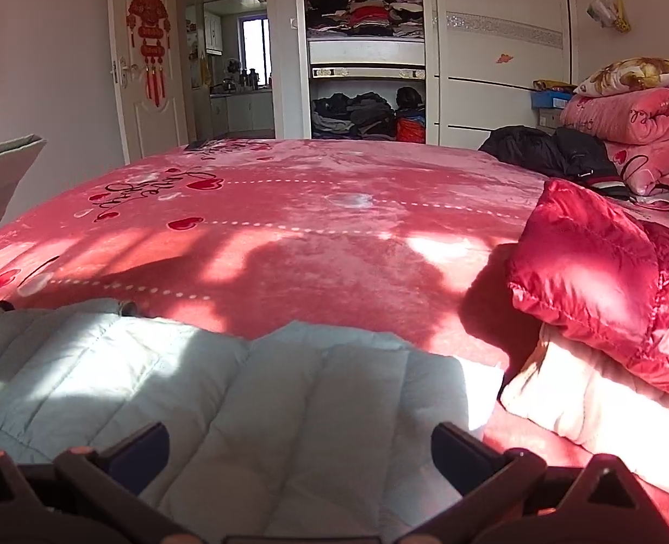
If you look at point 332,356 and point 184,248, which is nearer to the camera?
point 332,356

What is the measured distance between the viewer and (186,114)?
277.3cm

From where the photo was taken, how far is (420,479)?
14.6 cm

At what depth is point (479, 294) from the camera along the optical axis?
0.366 metres

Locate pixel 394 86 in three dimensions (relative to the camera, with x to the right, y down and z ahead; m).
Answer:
(0.380, -1.156, 2.322)

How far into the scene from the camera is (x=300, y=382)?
19.9 centimetres

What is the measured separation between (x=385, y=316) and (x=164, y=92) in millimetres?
2742

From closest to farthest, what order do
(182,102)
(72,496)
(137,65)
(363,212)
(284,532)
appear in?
(72,496) → (284,532) → (363,212) → (137,65) → (182,102)

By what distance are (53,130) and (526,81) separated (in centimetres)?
251.4

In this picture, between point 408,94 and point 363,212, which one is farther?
point 408,94

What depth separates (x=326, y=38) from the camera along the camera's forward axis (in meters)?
2.074

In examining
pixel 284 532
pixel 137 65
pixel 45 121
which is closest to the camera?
pixel 284 532

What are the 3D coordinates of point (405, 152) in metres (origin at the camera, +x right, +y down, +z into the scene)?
(0.210, -0.352, 1.149)

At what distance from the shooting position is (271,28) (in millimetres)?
2443

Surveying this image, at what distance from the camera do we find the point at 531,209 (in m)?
0.632

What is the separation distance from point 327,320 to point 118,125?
7.907ft

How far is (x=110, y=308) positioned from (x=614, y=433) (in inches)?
14.20

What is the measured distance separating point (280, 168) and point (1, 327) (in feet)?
2.257

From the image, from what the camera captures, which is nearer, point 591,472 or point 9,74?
point 591,472

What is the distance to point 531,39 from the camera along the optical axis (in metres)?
1.853

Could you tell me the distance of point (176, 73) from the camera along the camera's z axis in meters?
2.543

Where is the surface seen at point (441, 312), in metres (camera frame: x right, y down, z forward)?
(0.092, 0.033, 0.341)

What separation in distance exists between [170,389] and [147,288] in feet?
0.729
